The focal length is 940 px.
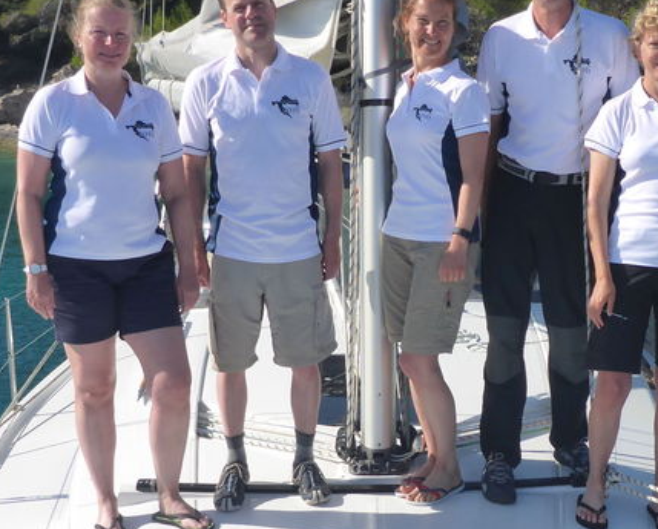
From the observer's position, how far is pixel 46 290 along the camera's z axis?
9.30 feet

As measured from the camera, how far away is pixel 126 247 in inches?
113

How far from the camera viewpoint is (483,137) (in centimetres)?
285

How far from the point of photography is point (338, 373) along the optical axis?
4.42m

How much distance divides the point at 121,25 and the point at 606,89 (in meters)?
1.54

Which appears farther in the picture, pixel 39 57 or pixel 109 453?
pixel 39 57

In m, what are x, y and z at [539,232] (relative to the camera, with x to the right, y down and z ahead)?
(0.69, -0.11, 3.07)

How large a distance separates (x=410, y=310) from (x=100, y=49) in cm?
123

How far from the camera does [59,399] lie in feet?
16.1

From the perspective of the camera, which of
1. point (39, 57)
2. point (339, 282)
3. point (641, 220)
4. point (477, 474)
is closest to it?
point (641, 220)

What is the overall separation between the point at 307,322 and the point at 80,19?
1166mm

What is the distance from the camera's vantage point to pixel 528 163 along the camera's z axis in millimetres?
3032

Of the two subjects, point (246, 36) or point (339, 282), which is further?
point (339, 282)

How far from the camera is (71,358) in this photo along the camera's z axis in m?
2.94

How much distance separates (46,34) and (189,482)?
2994cm

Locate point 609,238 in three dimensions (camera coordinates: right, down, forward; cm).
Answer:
(87, -8, 287)

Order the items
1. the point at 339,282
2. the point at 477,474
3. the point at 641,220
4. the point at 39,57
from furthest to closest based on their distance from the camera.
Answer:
the point at 39,57 → the point at 339,282 → the point at 477,474 → the point at 641,220

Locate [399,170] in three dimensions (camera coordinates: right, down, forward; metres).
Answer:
(0.23, -0.30, 3.01)

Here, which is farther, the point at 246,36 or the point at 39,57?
the point at 39,57

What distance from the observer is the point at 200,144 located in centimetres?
303

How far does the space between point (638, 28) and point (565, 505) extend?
1.55 metres

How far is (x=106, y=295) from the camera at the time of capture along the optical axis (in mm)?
2882

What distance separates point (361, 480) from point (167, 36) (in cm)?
296
